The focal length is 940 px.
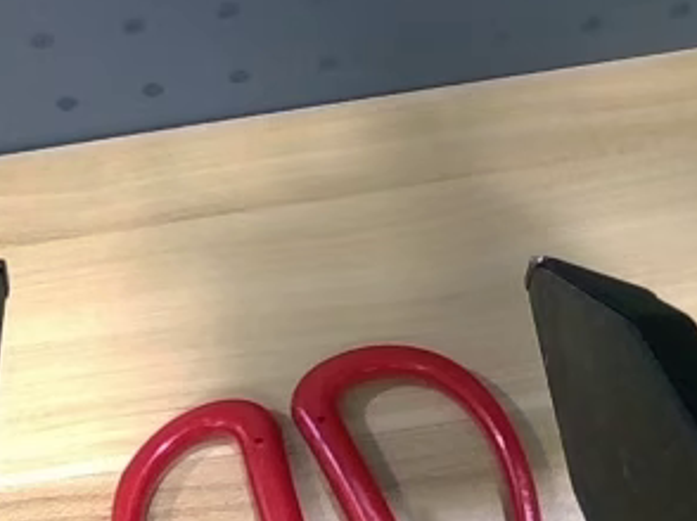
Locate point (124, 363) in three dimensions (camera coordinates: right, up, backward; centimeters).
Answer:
(-5.6, -2.5, -22.4)

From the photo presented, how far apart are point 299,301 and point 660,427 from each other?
0.457ft

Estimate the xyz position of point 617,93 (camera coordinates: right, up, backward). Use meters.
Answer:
(0.071, 0.045, -0.259)

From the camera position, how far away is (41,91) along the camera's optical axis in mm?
230

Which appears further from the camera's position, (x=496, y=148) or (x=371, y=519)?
(x=496, y=148)

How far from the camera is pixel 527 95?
258 millimetres

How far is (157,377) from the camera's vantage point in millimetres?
222

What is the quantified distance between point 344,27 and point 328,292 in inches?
2.59

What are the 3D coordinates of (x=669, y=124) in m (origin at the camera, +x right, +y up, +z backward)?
(0.083, 0.036, -0.255)

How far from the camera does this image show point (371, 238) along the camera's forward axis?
23.9 cm

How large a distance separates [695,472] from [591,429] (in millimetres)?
25

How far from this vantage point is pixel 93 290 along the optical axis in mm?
234

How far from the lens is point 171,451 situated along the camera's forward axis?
0.207m

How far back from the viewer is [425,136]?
0.829ft

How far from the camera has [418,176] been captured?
248 mm

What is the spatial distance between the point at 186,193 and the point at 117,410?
0.062 metres

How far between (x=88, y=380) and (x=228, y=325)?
0.121 feet

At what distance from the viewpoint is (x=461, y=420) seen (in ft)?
0.710

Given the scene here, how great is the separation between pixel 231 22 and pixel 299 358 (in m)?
0.083
